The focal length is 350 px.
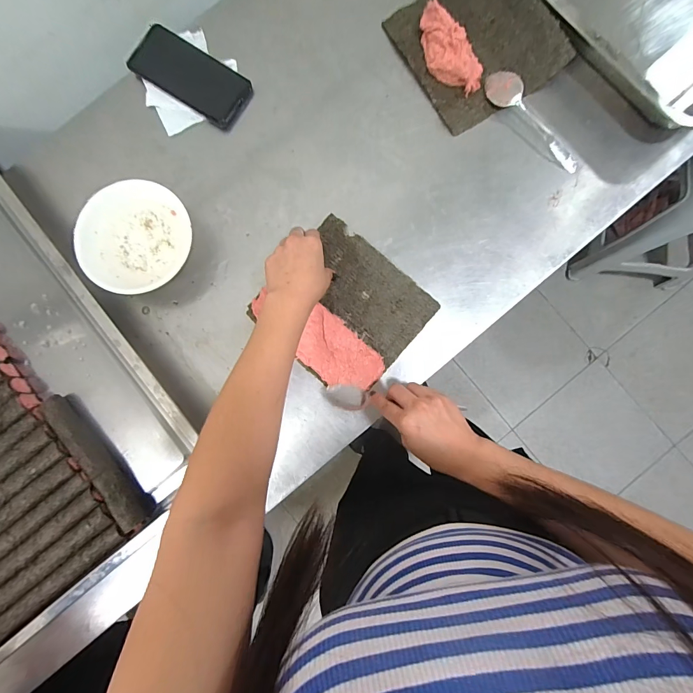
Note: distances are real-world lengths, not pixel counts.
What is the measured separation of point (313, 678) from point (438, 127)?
577 millimetres

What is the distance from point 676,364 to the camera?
4.096 ft

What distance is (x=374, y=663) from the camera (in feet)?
0.493

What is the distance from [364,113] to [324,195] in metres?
0.129

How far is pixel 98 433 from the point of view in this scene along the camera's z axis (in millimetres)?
470

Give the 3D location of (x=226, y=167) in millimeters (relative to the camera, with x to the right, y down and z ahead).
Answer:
(-168, -250, 497)

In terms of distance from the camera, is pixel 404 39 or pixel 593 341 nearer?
pixel 404 39

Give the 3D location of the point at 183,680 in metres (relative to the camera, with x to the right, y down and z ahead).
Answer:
(-0.079, 0.161, 0.171)

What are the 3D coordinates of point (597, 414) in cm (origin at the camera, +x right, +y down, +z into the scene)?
(89.4, 24.1, 126.1)

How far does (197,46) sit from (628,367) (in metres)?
1.508

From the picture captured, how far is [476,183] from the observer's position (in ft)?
1.604

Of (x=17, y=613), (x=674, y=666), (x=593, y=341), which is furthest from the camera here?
(x=593, y=341)

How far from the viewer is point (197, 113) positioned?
498 mm

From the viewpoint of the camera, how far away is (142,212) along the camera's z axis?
47.2 centimetres

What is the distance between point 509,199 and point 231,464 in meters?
0.478

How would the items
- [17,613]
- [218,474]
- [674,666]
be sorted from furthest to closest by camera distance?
[17,613] > [218,474] > [674,666]

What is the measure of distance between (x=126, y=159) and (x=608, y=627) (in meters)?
0.675

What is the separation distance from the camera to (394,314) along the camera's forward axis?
1.553 feet

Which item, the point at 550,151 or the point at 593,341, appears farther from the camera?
the point at 593,341

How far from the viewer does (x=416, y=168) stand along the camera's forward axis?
19.25 inches

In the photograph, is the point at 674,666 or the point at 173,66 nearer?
the point at 674,666

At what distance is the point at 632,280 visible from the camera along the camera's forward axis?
48.70 inches

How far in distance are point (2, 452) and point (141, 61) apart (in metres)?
0.555
